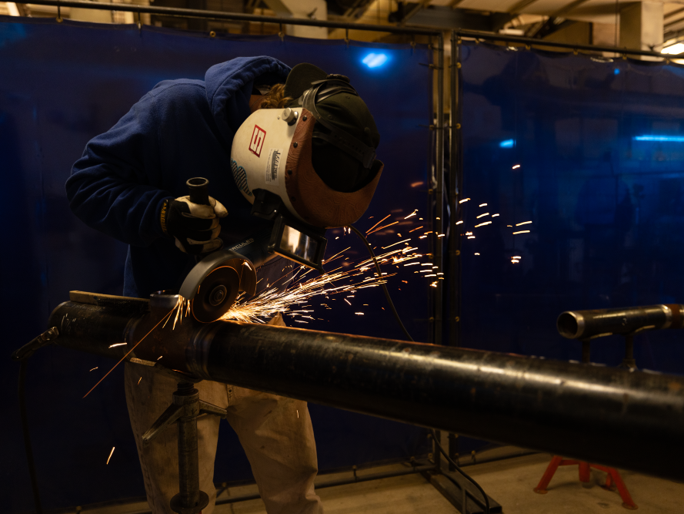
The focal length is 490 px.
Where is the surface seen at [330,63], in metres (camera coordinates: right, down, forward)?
(-0.06, -1.05, 2.66)

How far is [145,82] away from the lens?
8.10 feet

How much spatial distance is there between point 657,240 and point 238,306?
2972 millimetres

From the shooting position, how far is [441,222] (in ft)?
9.29

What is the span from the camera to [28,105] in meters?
2.36

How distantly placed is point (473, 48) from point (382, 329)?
169 cm

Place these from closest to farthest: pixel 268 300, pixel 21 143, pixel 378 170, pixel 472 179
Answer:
pixel 378 170 → pixel 268 300 → pixel 21 143 → pixel 472 179

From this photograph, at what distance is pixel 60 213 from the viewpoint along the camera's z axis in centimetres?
246

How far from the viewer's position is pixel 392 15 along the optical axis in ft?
17.2

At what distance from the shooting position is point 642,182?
10.2ft

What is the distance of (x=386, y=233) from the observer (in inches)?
111

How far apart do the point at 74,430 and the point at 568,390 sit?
263 centimetres

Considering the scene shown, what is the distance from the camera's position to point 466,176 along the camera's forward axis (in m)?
2.84

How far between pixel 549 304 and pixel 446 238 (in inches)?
31.9

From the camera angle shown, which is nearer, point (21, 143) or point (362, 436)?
point (21, 143)

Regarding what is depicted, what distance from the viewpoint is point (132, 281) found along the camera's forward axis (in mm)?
1580

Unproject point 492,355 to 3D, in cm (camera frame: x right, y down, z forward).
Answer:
(23, 15, 75)

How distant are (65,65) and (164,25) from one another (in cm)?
388

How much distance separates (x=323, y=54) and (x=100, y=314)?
1.95 m

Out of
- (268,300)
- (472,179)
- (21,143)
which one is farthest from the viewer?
(472,179)

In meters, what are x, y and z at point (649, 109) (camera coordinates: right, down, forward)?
(1.98, -0.95, 3.11)

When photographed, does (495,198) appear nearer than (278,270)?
No

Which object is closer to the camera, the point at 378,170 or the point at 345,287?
the point at 378,170
